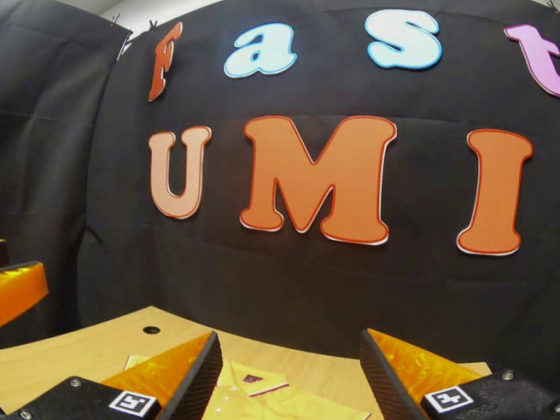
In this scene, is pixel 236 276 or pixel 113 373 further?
pixel 236 276

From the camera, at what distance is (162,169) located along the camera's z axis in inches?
30.46

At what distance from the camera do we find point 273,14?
0.604 meters

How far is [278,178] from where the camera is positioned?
623 millimetres

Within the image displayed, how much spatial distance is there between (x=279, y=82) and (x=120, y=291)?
35.81 inches

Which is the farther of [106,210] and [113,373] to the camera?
[106,210]

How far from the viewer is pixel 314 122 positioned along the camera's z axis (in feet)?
1.913

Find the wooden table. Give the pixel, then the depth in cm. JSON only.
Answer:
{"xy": [78, 353], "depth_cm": 42.6}

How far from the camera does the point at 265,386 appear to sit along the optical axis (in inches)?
17.83

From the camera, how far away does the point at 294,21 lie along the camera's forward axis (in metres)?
0.584

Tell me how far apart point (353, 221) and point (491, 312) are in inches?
16.86

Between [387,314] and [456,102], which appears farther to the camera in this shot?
[387,314]

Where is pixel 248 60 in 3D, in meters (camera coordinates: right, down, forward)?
(-0.086, -0.464, 0.642)

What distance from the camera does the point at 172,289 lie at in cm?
79.4

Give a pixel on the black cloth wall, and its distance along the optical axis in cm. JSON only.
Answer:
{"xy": [333, 294], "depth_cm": 60.3}

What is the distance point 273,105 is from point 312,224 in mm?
335

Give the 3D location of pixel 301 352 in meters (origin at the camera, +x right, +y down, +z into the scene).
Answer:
(0.057, 0.428, 0.633)

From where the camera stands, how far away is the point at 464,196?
46.9 cm

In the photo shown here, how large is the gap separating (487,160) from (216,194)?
0.652m
